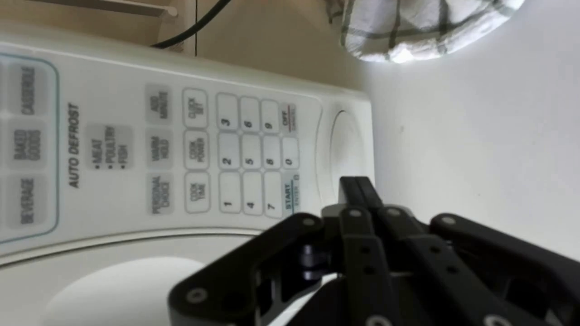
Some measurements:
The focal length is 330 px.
Prompt: Which one is farther, camera-wise: the surface at <355, 198> or the surface at <276, 69>?
Response: the surface at <276, 69>

Prompt: what's the real distance the control strip at <135, 189> to the large rounded button at <347, 141>
In inches, please.
Response: around 5.0 inches

Prompt: Guess how far the surface at <472, 36> is from the lens. In inches, please.
Response: around 7.3 inches

Prompt: Is it the large rounded button at <347, 141> or the control strip at <135, 189> that's closer to the camera?
Response: the control strip

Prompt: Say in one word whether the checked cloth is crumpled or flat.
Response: Crumpled

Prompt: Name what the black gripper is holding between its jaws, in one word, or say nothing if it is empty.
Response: Nothing

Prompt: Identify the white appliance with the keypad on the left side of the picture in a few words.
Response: A microwave oven

